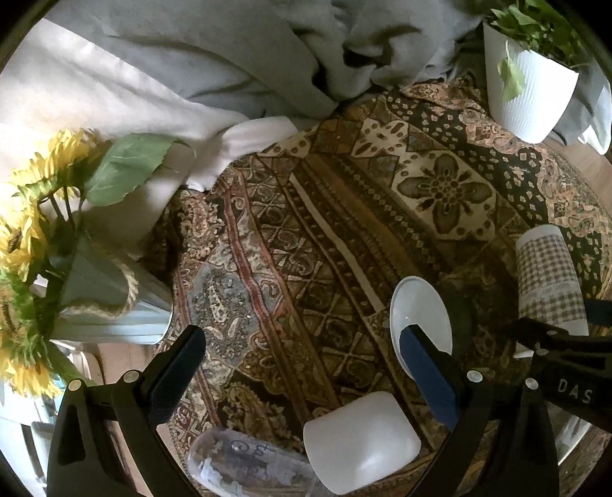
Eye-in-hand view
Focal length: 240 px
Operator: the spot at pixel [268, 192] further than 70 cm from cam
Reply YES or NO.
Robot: NO
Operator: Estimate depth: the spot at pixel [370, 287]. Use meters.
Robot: 0.205 m
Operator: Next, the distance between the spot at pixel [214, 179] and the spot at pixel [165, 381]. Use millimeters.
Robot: 307 mm
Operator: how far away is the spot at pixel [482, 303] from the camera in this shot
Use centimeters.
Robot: 16.1 cm
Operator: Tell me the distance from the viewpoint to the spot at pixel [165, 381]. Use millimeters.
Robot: 64 mm
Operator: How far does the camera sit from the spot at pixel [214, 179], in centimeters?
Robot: 31.9 cm
